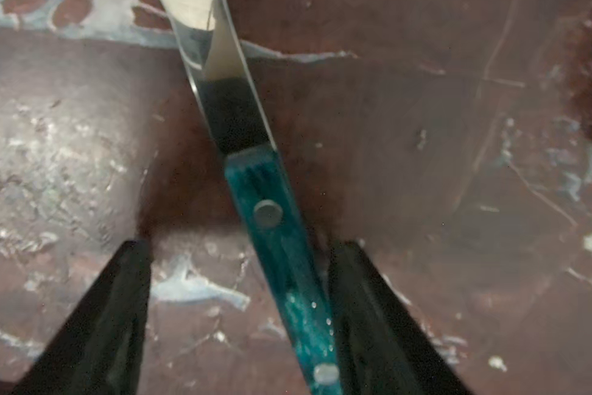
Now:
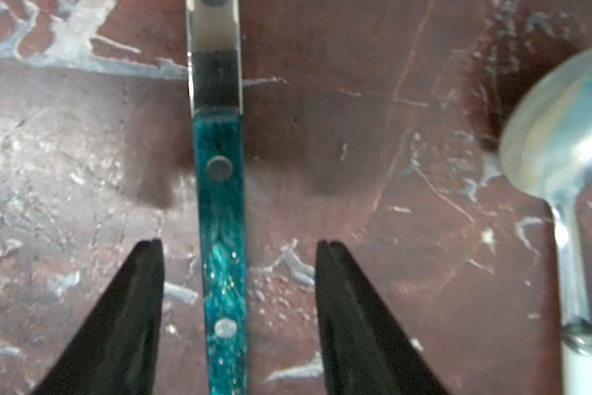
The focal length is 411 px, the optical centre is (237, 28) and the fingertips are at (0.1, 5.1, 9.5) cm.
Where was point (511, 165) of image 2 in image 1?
out of view
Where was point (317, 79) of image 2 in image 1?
[393, 53]
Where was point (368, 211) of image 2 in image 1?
[448, 210]
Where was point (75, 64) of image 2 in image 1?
[115, 37]
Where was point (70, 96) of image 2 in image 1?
[109, 73]
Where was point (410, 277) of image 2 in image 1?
[495, 287]
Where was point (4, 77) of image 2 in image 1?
[37, 51]
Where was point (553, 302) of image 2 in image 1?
out of view
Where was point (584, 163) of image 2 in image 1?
out of view
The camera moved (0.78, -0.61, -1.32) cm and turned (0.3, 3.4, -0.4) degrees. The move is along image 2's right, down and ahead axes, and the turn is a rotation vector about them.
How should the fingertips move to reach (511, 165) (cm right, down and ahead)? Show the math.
In image 1: out of view, so can't triangulate
Estimated depth ≈ 10.3 cm
Right of the camera ≈ 6.9 cm
Down from the camera ≈ 3.2 cm
Offset = (right, down, depth) - fingertips = (6.9, 3.2, 10.3) - (0.1, 5.1, 9.5) = (6.8, -1.9, 0.8) cm
Would closing now pinch that exact spot? no
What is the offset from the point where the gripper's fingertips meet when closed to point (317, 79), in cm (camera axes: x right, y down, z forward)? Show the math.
In image 1: (393, 53)
Lens distortion: small
With the camera's turn undone = (393, 53) rotated by (-0.3, -3.4, 0.4) degrees = (366, 56)
Disparity in x = 366 - 317 = 49 px
Pixels from centre = 366 - 237 = 129 px
Depth = (focal length × move right - pixels from centre × move ahead) / disparity = (411 × 0.78 - 129 × (-1.32)) / 49 = (320.58 - (-170.28)) / 49 = 490.86 / 49 = 10.0 cm
Right of the camera = (x - centre x) × depth / focal length = (317 - 237) × 10.0 / 411 = 1.9 cm
Down from the camera = (y - centre y) × depth / focal length = (79 - 28) × 10.0 / 411 = 1.2 cm
Offset = (right, down, depth) - fingertips = (1.9, 1.2, 10.0) - (0.1, 5.1, 9.5) = (1.8, -3.9, 0.5) cm
Would closing now pinch that exact spot? no
